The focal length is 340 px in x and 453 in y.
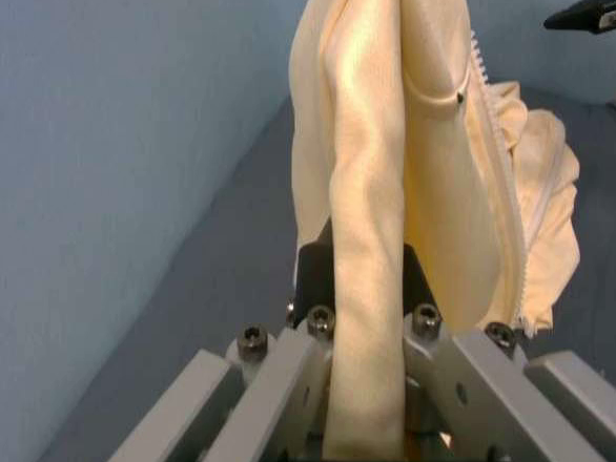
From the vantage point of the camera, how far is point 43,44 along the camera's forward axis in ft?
1.239

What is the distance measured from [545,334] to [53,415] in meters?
0.630

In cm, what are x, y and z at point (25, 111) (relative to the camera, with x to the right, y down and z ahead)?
(-30.2, -9.6, 37.4)

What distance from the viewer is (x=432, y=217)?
15.1 cm

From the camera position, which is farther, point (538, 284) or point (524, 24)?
point (524, 24)

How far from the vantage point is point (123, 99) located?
0.462 m

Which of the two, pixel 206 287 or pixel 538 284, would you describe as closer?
pixel 538 284

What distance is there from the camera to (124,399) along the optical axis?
1.522 feet

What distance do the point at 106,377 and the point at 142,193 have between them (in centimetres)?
20.3

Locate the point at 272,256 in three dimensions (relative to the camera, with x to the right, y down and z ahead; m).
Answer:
(-0.054, 0.030, 0.538)

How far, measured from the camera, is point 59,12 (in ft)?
1.263

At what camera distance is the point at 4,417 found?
412 millimetres

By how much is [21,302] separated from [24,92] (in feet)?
0.590

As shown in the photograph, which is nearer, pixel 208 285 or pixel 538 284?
pixel 538 284

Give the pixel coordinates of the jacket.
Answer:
[372, 144]

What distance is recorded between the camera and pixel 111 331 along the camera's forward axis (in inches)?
20.18

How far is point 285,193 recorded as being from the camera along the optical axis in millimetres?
603

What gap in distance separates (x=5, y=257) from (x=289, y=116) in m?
0.490
